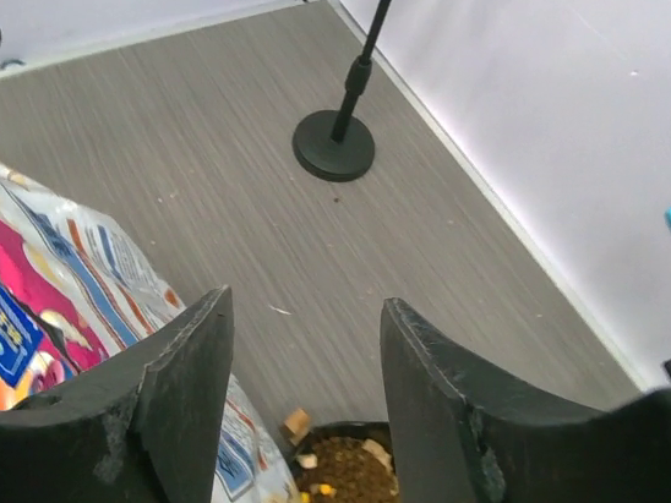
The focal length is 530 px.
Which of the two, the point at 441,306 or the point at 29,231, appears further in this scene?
the point at 441,306

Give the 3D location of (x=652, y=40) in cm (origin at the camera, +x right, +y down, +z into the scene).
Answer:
(29.8, -19.9, 50.8)

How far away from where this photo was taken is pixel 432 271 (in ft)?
2.127

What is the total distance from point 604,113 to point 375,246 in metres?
0.286

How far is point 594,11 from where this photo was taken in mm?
540

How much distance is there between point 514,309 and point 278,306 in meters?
0.287

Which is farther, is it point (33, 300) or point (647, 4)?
point (647, 4)

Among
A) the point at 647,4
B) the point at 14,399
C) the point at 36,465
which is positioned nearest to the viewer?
the point at 36,465

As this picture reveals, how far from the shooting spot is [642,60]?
1.708 ft

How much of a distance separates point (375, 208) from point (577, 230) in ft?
0.805

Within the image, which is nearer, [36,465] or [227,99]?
[36,465]

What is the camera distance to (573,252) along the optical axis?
66.9 centimetres

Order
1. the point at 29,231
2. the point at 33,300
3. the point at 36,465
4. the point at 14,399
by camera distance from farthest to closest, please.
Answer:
the point at 14,399 > the point at 29,231 > the point at 33,300 > the point at 36,465

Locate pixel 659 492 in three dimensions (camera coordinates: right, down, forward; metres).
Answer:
(0.022, 0.016, 0.036)

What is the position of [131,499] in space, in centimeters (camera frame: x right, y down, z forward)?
(-2.8, 3.4, 7.1)

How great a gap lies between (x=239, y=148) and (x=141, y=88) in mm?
155

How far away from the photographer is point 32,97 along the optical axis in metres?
0.634

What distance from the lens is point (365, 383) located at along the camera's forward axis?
1.850 feet

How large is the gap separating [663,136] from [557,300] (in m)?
0.227

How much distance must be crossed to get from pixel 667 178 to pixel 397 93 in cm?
37.3

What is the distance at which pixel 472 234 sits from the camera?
687 millimetres

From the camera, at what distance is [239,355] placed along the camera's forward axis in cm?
54.7

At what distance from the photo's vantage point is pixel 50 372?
1.041 ft
